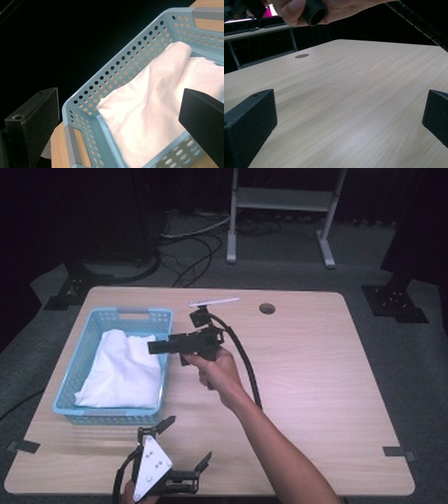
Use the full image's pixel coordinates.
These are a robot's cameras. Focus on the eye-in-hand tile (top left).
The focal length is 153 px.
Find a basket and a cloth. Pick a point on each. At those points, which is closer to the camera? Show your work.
Basket: pixel (110, 87), depth: about 33.4 cm
Cloth: pixel (162, 94), depth: about 23.9 cm
Compare the depths: 23.9 < 33.4
Closer: cloth
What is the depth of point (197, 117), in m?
0.08
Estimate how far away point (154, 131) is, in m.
0.22
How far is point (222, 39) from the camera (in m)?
0.24
